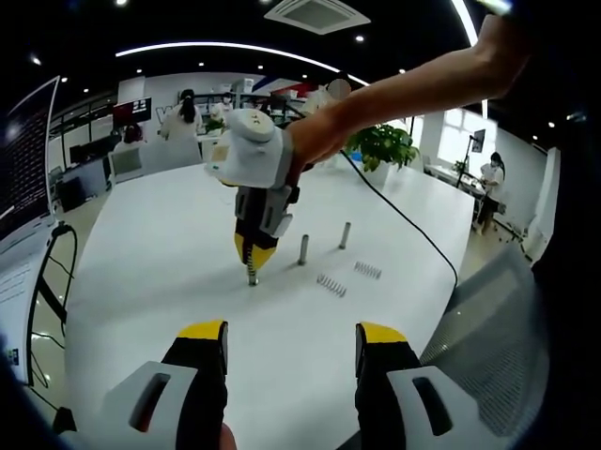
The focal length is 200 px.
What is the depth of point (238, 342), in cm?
21.4
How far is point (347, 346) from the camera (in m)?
0.222
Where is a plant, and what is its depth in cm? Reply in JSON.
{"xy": [385, 142], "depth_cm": 73.4}
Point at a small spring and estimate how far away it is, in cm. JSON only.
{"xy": [326, 281], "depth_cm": 32.4}
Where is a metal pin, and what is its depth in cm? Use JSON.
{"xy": [347, 225], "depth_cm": 38.4}
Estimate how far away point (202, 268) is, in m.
0.319
